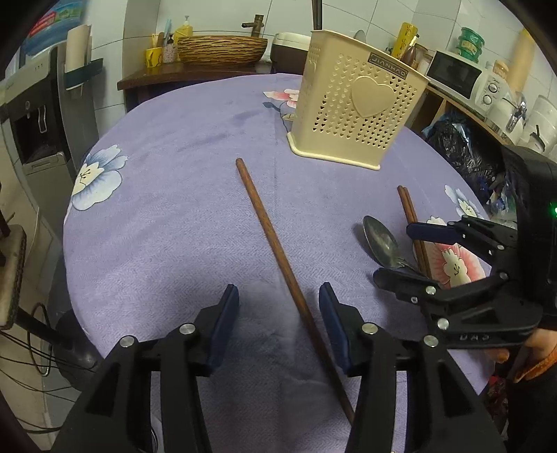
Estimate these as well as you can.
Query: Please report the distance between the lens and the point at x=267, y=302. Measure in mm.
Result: Roughly 129 millimetres from the viewpoint.
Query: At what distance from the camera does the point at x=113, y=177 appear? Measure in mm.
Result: Approximately 162 millimetres.
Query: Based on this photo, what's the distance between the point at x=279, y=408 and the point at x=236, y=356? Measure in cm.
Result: Estimated: 3.9 centimetres.
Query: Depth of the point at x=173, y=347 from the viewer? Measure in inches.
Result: 2.4 inches.
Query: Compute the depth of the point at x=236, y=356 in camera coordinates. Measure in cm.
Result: About 10.4 centimetres.
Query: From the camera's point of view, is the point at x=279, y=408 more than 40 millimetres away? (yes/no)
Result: yes
